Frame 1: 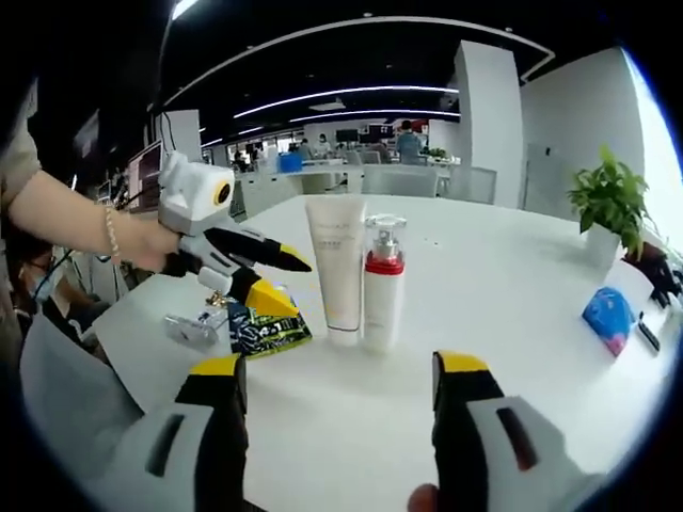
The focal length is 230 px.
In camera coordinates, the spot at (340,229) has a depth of 21.4 centimeters.
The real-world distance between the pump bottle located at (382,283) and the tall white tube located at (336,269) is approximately 4.8 centimeters.
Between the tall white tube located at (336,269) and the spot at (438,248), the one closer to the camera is the tall white tube located at (336,269).
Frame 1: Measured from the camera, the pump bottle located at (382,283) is 21.4 centimeters away.
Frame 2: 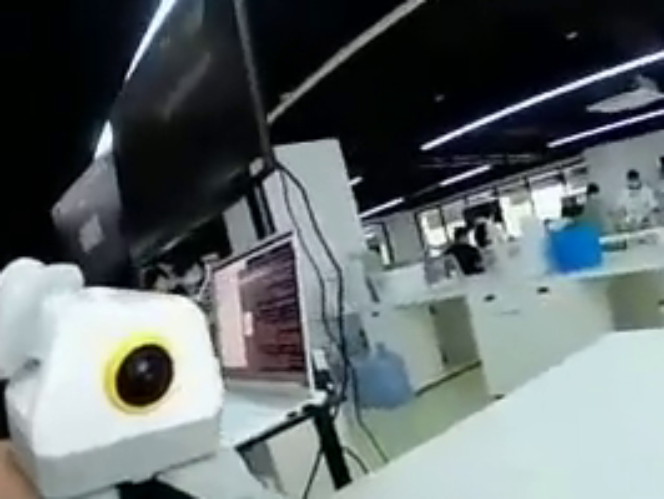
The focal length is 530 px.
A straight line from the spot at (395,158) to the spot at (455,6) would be 260.1 centimeters long.
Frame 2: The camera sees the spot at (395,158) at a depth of 582.4 centimeters.
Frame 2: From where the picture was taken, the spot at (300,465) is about 216.7 centimeters away.
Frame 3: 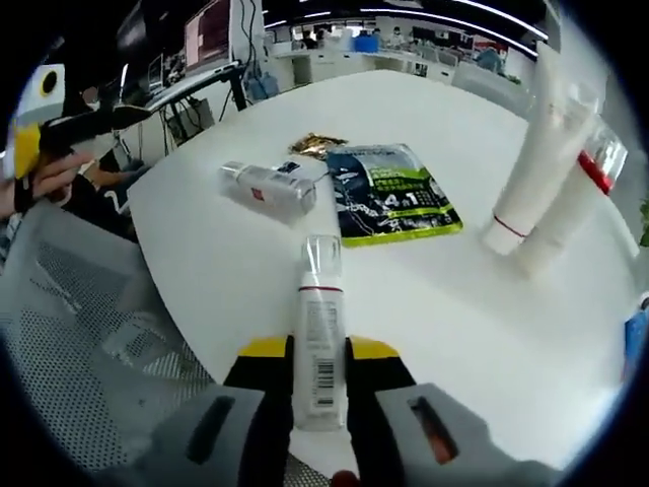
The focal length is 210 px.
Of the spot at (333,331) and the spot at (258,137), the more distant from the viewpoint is the spot at (258,137).
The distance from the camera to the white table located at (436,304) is 13.7 centimeters.
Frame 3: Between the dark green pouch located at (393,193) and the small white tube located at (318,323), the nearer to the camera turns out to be the small white tube.
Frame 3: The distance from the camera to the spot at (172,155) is 34.9 centimeters.
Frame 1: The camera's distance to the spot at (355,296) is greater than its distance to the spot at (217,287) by 5.5 centimeters.
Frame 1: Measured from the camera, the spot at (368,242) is 21.6 centimeters away.
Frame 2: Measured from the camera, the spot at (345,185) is 533.1 centimeters away.
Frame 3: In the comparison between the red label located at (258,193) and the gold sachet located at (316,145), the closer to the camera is the red label.
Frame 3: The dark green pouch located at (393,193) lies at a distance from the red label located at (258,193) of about 13.7 centimeters.
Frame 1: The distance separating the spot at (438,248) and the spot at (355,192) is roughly 197.5 centimeters.
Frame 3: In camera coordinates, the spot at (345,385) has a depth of 9.1 centimeters.
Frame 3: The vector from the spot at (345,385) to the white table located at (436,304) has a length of 9.0 centimeters.
